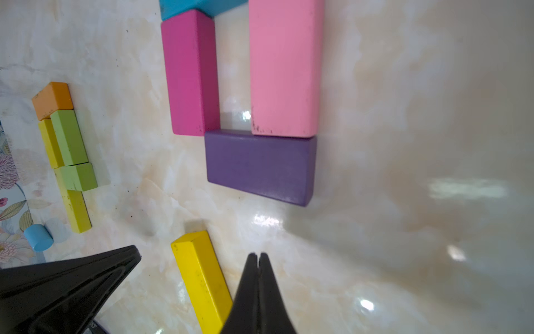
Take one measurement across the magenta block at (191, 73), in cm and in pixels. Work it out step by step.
Actual span ≈ 3.1 cm
Edge pixels: (166, 75), (217, 71)
Apparent span = √((217 − 166)² + (75 − 71)²) = 51 px
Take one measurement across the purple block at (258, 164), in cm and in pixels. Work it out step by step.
Actual span ≈ 2.8 cm
Edge pixels: (256, 194), (261, 135)
Apparent span = √((261 − 256)² + (194 − 135)²) = 59 px
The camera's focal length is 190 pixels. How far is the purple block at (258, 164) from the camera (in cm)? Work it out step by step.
Distance from the camera = focal length × actual span ÷ apparent span = 190 × 2.8 ÷ 59 = 9.0 cm
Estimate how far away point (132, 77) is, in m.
0.154
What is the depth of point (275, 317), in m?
0.060
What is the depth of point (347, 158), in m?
0.085
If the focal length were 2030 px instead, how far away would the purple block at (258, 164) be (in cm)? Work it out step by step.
Distance from the camera = focal length × actual span ÷ apparent span = 2030 × 2.8 ÷ 59 = 96.3 cm
